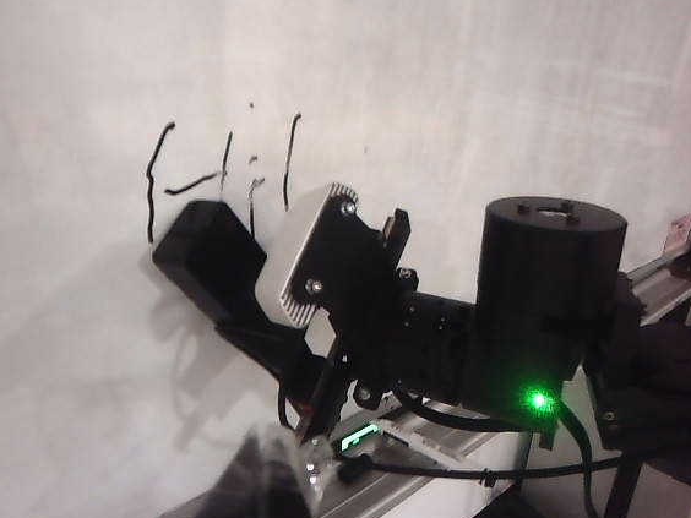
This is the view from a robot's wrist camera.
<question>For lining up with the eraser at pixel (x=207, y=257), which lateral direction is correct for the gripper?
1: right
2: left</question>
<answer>2</answer>
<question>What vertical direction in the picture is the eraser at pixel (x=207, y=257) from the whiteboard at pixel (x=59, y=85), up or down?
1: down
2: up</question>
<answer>1</answer>
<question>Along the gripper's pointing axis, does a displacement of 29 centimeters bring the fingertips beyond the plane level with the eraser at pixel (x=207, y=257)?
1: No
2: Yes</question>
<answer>2</answer>
